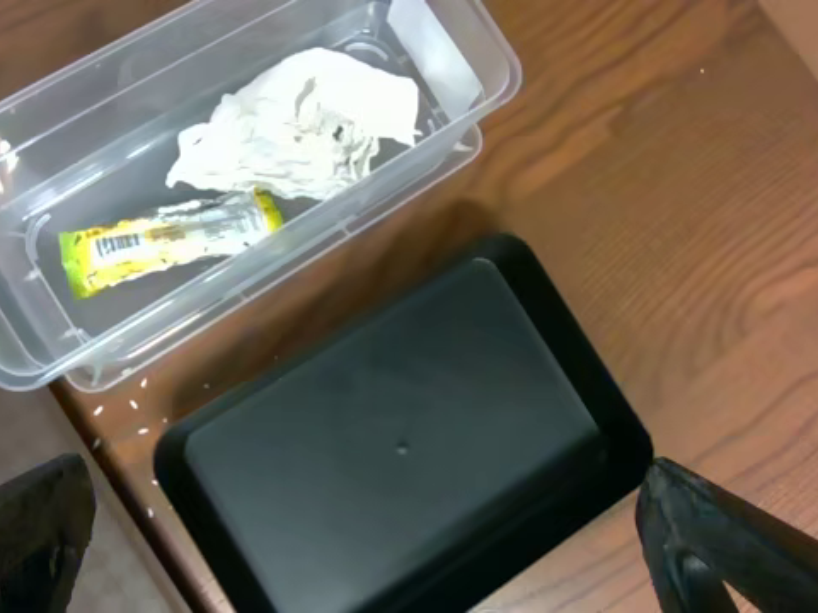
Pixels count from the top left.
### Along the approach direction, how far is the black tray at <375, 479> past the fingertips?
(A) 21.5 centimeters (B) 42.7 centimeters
(A)

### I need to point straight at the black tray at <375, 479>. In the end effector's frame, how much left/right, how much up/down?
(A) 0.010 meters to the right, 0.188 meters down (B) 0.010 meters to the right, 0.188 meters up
(A)

